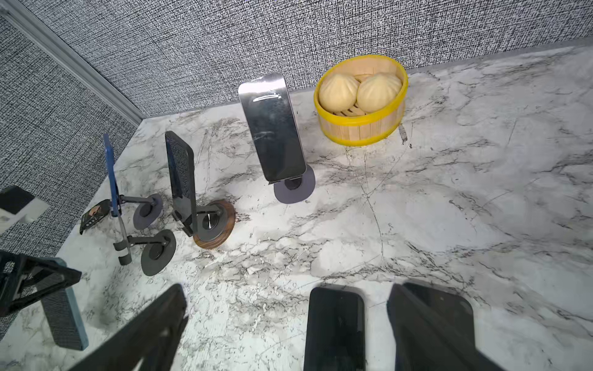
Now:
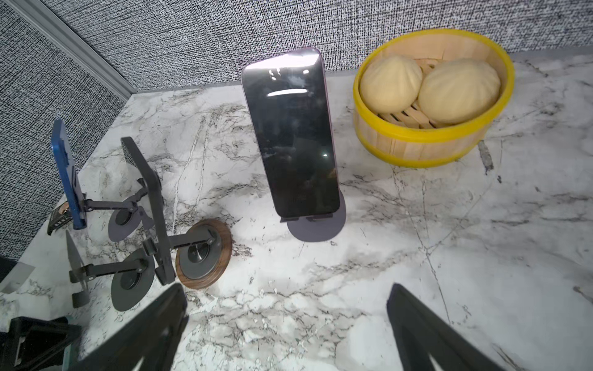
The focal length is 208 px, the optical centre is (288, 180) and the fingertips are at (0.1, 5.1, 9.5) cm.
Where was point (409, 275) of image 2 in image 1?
[356, 212]
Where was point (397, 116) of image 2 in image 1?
[345, 112]
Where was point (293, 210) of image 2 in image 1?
[276, 175]
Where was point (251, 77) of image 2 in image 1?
[243, 91]
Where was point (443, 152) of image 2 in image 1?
[373, 132]
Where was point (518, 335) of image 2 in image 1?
[419, 233]
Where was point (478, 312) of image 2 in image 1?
[397, 225]
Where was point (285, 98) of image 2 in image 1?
[264, 101]
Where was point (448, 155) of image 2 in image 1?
[377, 133]
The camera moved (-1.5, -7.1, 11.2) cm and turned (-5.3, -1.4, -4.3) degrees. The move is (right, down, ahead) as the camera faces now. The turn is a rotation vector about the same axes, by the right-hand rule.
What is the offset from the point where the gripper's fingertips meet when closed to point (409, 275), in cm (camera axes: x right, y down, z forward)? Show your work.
Same point in image 1: (356, 212)
Lens distortion: small
Corrected for the turn = (356, 212) rotated by (5.3, 1.4, 4.3) degrees = (359, 198)
Disparity in y = 198 − 275 = -77 px
Pixels from centre = 198 − 180 = 18 px
Depth = (focal length × move down − pixels from centre × move ahead) ÷ disparity = (208 × (-7.1) − 18 × 11.2) ÷ (-77) = (-1476.8 − 201.6) ÷ (-77) = -1678.4 ÷ (-77) = 21.8 cm
Right of the camera ≈ 12.7 cm
Down from the camera ≈ 9.4 cm
From the fingertips = (right, down, depth) − fingertips = (12.7, 9.4, 21.8) − (0.1, 5.1, 9.5) = (12.6, 4.3, 12.3) cm
Would the fingertips close on that exact spot? no
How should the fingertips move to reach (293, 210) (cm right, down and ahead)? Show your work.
Same point in image 1: (276, 175)
Lens distortion: small
Corrected for the turn = (276, 175) rotated by (5.3, 1.4, 4.3) degrees = (282, 155)
Disparity in y = 155 − 210 = -55 px
Pixels from centre = 155 − 180 = -25 px
Depth = (focal length × move down − pixels from centre × move ahead) ÷ disparity = (208 × (-7.1) − (-25) × 11.2) ÷ (-55) = (-1476.8 − (-280)) ÷ (-55) = -1196.8 ÷ (-55) = 21.8 cm
Right of the camera = (x − centre x) × depth ÷ focal length = (293 − 288) × 21.8 ÷ 208 = 0.5 cm
Down from the camera = (y − centre y) × depth ÷ focal length = (210 − 180) × 21.8 ÷ 208 = 3.1 cm
From the fingertips = (right, down, depth) − fingertips = (0.5, 3.1, 21.8) − (0.1, 5.1, 9.5) = (0.4, -2.0, 12.3) cm
Would the fingertips close on that exact spot? no
